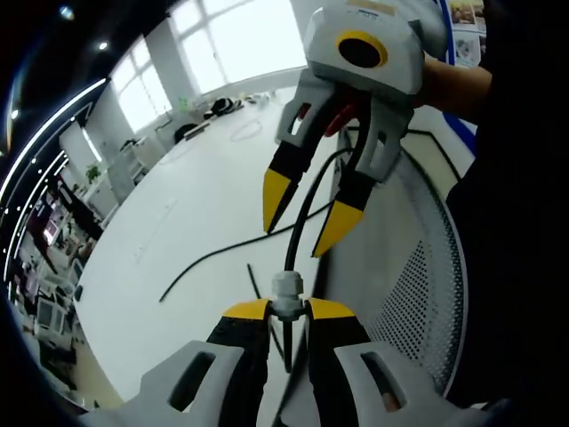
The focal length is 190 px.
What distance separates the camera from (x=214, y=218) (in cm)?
51.4

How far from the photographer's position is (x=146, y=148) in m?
2.357

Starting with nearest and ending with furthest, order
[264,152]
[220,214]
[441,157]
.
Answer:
[220,214] < [264,152] < [441,157]

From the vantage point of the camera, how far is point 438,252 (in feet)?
0.358

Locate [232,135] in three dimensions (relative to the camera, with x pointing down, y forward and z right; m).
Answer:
(-0.432, 0.925, -0.296)

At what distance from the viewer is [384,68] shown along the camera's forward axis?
0.066 metres

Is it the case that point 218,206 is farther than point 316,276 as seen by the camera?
Yes

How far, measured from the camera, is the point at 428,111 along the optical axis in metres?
1.543

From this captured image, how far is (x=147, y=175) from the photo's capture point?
3.171 ft

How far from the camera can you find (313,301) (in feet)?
0.346

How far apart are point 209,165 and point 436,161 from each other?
2024 mm

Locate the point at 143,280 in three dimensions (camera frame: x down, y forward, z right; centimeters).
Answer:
(19.6, 41.6, -43.0)

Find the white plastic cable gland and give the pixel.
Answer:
(286,289)

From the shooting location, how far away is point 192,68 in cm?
177.8

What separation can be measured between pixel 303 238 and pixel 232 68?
8.093 ft

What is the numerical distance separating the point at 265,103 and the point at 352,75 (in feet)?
4.594

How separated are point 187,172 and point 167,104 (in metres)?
2.635

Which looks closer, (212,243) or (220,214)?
(212,243)
